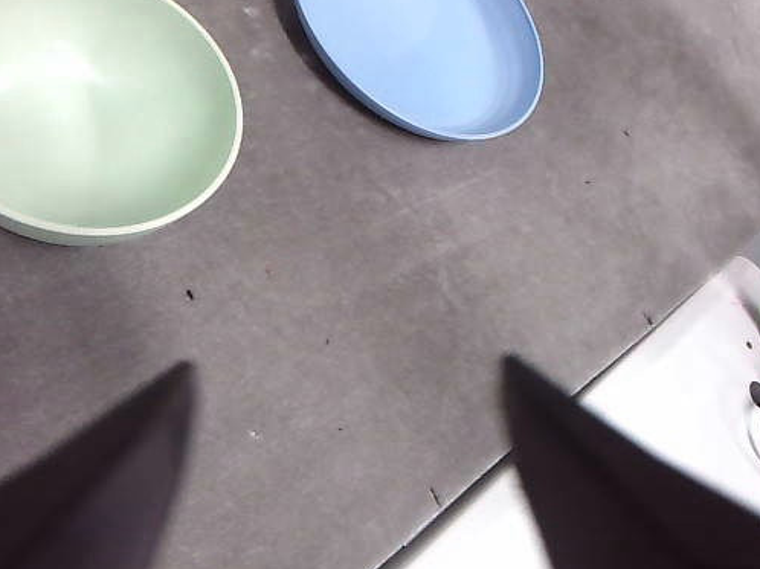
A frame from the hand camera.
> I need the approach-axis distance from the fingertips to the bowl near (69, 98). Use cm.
23.0 cm
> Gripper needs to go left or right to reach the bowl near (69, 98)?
left
